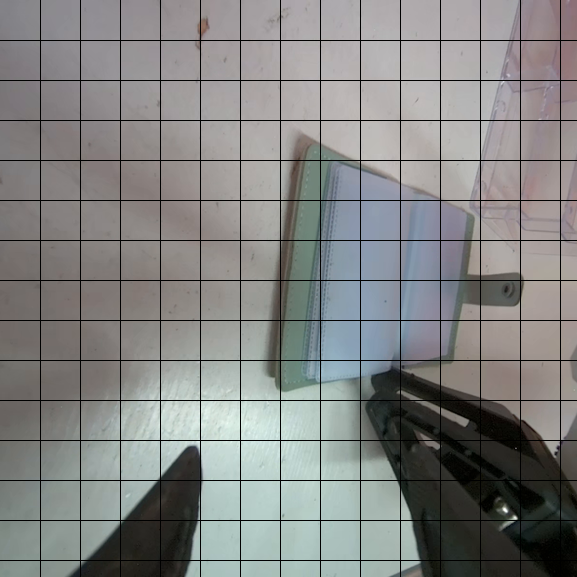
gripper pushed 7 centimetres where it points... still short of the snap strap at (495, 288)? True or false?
true

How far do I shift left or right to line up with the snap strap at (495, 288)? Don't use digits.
right fourteen centimetres

